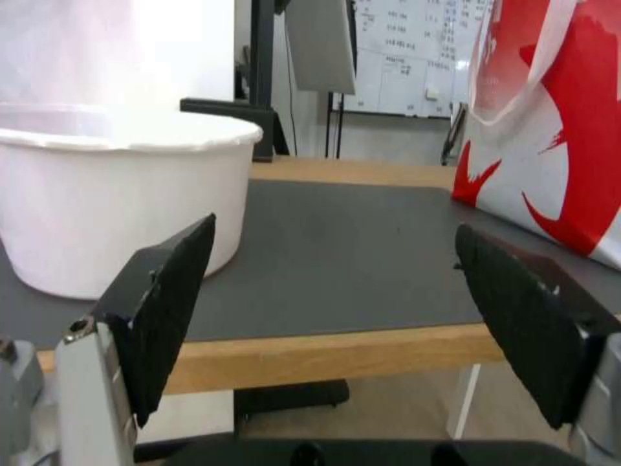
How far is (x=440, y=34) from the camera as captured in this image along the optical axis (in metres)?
2.955

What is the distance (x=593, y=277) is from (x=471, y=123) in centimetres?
25.0

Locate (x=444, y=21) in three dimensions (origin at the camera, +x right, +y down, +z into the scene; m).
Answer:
(1.265, -1.502, 2.926)

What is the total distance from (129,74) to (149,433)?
80.9 centimetres

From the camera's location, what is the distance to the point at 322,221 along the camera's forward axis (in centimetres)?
44.3

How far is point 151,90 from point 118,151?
64.9 centimetres

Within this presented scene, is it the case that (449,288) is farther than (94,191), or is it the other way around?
(449,288)

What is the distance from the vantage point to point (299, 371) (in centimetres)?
24.3

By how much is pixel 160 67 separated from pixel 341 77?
4.283 ft

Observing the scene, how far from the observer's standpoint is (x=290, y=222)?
0.427 metres

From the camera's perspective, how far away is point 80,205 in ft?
0.688

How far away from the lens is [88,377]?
0.067 meters

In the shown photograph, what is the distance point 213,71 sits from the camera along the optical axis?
2.532 feet

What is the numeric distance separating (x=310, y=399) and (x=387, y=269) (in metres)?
0.981

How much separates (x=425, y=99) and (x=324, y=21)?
5.762ft

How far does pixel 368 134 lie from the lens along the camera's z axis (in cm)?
325.0

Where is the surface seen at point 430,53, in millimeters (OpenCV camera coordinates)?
(1154, -1304, 2991)

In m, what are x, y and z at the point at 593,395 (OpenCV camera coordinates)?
(0.068, 0.029, 0.075)

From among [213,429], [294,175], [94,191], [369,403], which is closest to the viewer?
[94,191]

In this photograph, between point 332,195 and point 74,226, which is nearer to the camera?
point 74,226

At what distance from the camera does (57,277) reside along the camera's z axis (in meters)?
0.233

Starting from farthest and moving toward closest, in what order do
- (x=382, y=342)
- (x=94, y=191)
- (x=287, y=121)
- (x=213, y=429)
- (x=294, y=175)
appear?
(x=287, y=121) → (x=213, y=429) → (x=294, y=175) → (x=382, y=342) → (x=94, y=191)

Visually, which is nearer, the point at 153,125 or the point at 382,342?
the point at 382,342
